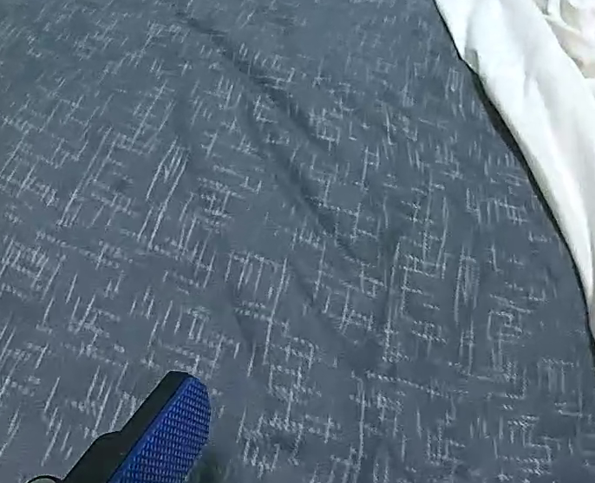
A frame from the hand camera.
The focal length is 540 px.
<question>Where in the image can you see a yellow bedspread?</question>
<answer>no yellow bedspread in view</answer>
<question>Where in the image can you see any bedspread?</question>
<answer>(x=95, y=114)</answer>
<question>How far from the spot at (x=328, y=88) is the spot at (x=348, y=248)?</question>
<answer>9.8 centimetres</answer>
